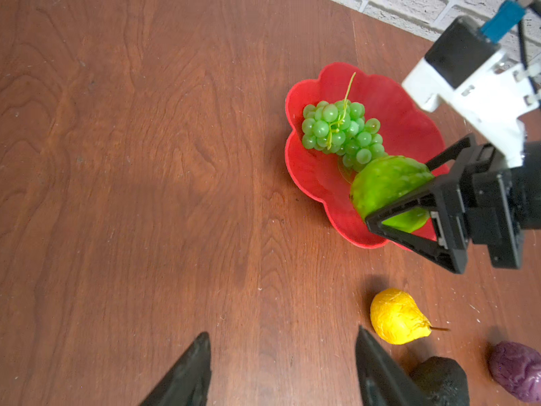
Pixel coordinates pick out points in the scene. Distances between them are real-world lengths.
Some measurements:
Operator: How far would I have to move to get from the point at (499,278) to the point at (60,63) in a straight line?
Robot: 65cm.
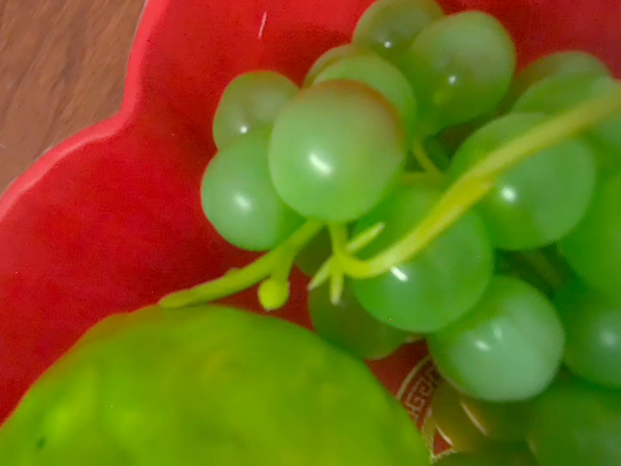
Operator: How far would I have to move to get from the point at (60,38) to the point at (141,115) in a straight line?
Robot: 7cm.
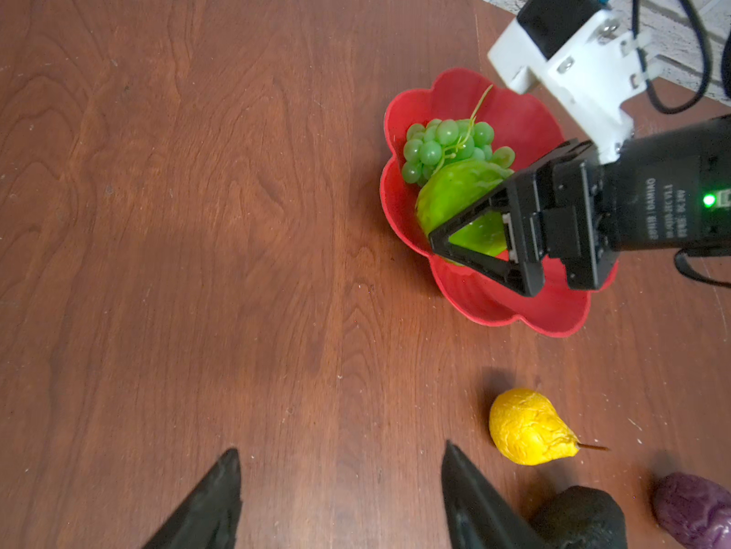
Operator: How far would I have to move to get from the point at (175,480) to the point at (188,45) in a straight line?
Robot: 34cm.
